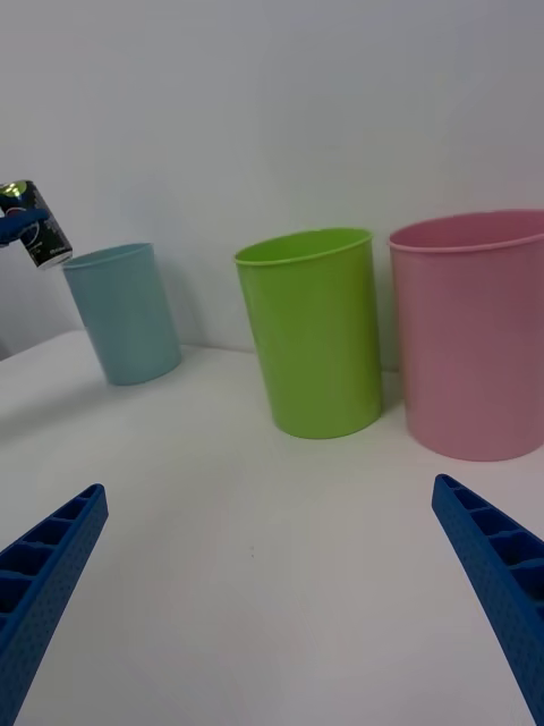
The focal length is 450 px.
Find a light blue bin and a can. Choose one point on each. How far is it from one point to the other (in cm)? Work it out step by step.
Light blue bin: at (125, 311), depth ≈ 70.5 cm
Can: at (47, 241), depth ≈ 52.5 cm
Gap in the image plane ≈ 7.2 cm
Depth gap = 70.5 - 52.5 = 18.0 cm
Total distance = sqrt(gap in the image plane^2 + depth gap^2) = sqrt(7.2^2 + 18.0^2) = 19.4 cm
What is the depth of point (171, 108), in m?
0.622
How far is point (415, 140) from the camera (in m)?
0.461
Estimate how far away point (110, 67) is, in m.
0.644
